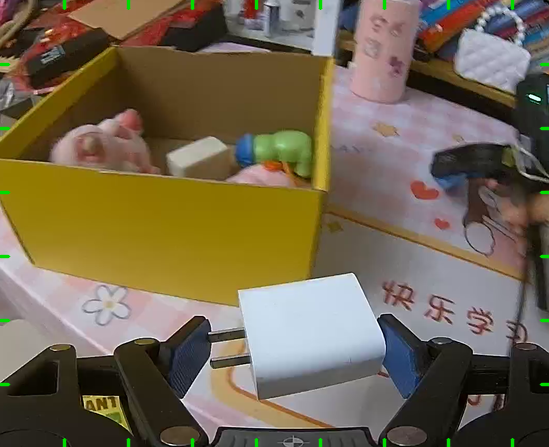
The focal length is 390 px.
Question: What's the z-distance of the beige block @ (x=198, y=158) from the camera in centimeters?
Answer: approx. 34.6 cm

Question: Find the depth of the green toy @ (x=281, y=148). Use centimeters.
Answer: approx. 37.0 cm

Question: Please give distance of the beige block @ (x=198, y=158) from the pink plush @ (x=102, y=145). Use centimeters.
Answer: approx. 9.1 cm

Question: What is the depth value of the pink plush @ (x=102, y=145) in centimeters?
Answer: approx. 28.7 cm

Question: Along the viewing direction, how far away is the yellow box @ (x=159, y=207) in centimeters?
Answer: approx. 21.8 cm

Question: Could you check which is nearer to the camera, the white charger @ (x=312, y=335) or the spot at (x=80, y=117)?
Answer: the white charger @ (x=312, y=335)

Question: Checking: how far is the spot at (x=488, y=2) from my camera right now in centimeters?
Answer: approx. 51.6 cm

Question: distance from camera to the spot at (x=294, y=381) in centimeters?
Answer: approx. 12.1 cm

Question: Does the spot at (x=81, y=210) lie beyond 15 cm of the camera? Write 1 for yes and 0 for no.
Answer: 1

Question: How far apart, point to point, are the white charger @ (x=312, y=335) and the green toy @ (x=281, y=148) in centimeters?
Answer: approx. 26.6 cm

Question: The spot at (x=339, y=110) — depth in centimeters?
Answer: approx. 51.8 cm

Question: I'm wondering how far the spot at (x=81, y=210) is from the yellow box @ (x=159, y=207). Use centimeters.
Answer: approx. 6.1 cm

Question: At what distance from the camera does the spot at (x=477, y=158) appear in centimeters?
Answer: approx. 30.2 cm

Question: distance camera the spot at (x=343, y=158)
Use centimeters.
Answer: approx. 43.2 cm

